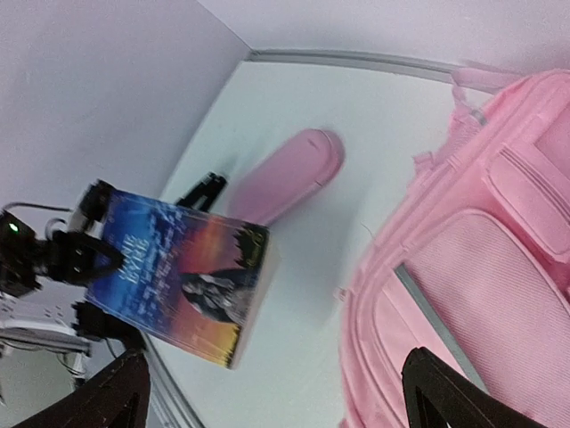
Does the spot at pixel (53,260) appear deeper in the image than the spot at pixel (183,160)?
no
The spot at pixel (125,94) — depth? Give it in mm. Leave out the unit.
634
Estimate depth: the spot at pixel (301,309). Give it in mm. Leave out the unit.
426
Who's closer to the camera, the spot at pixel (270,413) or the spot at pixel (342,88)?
spot at pixel (270,413)
